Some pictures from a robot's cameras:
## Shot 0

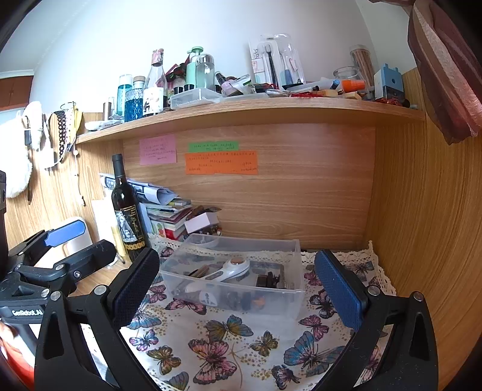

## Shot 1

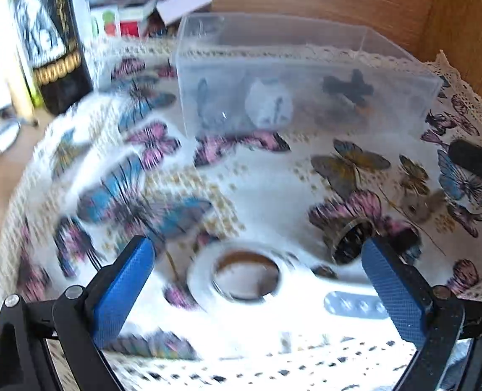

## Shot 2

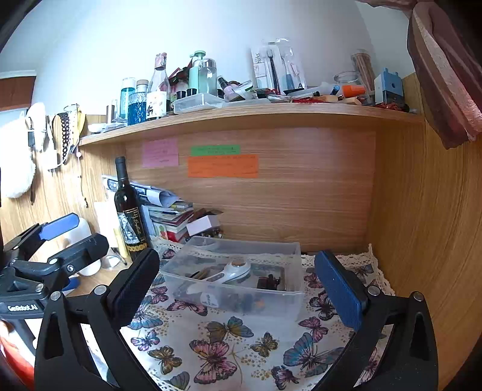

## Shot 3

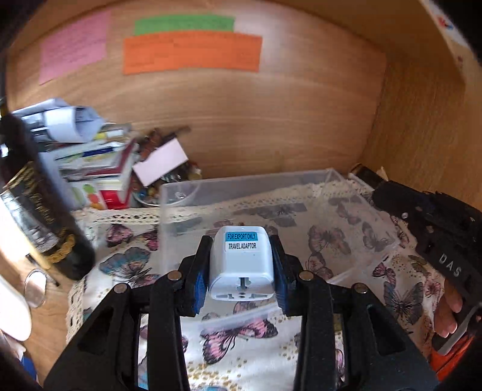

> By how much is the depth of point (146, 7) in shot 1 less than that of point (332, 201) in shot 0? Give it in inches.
7.8 in.
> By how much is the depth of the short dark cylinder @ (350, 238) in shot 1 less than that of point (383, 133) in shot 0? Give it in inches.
6.7 in.
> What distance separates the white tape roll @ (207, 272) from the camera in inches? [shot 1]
Approx. 4.5 in.
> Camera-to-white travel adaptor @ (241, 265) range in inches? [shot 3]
Approx. 3.2 in.
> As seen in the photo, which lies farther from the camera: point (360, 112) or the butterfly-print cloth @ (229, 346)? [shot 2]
The butterfly-print cloth @ (229, 346).
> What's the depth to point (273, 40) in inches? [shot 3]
Approx. 8.3 in.
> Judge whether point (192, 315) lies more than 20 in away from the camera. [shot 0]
No.
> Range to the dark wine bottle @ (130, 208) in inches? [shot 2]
Approx. 15.7 in.
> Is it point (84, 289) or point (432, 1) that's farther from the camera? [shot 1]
Point (432, 1).
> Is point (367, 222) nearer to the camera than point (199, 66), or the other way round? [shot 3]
Point (199, 66).
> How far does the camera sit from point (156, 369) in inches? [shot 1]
Approx. 4.2 in.
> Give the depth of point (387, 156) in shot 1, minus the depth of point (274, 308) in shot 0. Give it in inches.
-2.1 in.
